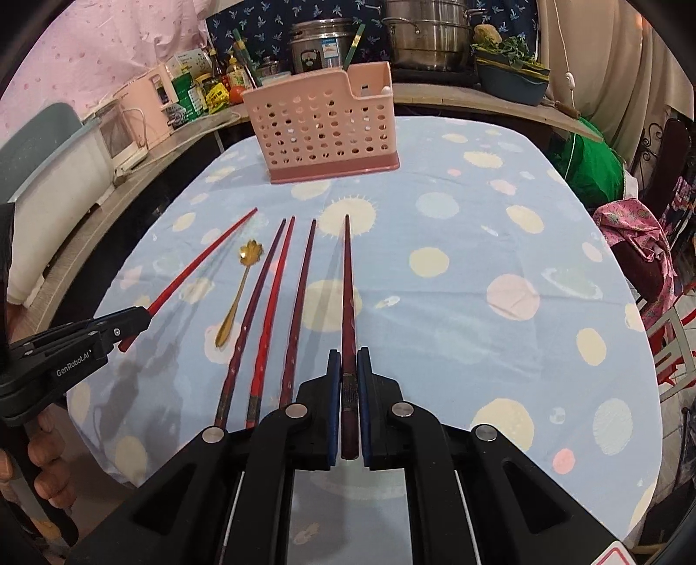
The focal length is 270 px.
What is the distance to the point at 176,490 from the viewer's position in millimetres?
42

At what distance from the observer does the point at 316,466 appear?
0.061m

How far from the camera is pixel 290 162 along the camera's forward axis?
13.04 inches

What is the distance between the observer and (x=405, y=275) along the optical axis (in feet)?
0.728

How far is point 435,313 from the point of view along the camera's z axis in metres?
0.196

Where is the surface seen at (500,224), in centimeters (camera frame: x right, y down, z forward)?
(15.5, -7.0, 24.1)

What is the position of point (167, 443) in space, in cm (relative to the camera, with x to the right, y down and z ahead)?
(-14.8, 12.3, 15.6)

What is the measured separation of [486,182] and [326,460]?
1.130ft

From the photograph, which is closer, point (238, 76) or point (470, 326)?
point (470, 326)

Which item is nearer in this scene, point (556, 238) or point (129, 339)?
point (129, 339)

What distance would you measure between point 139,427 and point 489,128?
706mm

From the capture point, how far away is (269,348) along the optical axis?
0.199 m

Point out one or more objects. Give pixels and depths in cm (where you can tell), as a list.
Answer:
- blue tablecloth (478,261): 21.8 cm
- dark red chopstick (348,296)

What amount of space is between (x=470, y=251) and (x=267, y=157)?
11.37 inches

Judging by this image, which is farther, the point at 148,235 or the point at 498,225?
the point at 148,235

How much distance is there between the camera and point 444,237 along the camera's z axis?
0.241 m

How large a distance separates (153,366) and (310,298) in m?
0.170

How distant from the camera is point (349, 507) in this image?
124mm
